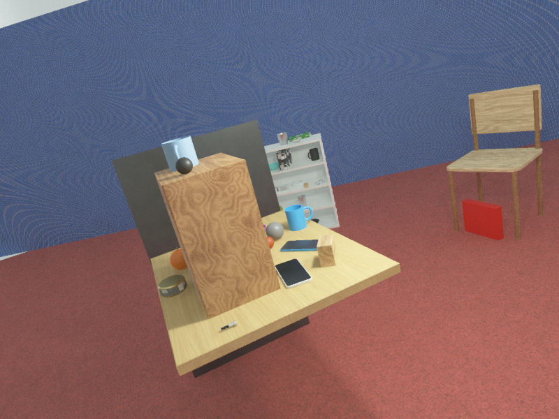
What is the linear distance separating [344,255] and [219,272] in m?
0.387

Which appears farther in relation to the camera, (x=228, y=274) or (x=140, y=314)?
(x=140, y=314)

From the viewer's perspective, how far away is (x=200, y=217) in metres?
0.947

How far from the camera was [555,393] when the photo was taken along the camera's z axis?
1.339 m

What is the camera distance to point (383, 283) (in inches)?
88.96

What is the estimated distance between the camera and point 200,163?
3.557 feet

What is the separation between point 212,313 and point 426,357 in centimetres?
107.9

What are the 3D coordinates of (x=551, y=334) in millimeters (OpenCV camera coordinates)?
(1120, 516, 1589)

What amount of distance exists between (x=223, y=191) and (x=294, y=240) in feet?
1.510

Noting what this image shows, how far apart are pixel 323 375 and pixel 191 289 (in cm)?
82.5

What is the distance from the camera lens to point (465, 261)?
2.265m

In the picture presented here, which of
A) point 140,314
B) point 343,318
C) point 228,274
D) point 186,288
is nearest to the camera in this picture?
point 228,274

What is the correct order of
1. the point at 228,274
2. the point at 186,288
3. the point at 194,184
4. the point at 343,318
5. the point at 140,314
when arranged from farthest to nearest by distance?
1. the point at 140,314
2. the point at 343,318
3. the point at 186,288
4. the point at 228,274
5. the point at 194,184

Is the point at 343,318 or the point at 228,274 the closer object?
the point at 228,274

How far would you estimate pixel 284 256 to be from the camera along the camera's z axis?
1.261m

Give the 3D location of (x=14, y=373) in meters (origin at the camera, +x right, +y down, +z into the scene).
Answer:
(-1.585, 0.984, 2.309)

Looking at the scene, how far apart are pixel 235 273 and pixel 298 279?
18.0 cm

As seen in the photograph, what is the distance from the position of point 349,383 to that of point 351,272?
783 millimetres

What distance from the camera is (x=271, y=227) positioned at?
138.2cm

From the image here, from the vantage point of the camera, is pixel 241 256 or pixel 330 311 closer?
pixel 241 256

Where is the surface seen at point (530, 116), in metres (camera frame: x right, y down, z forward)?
(1.558, -0.580, 2.402)

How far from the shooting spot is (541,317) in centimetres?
169.5

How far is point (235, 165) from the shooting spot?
95.2 centimetres
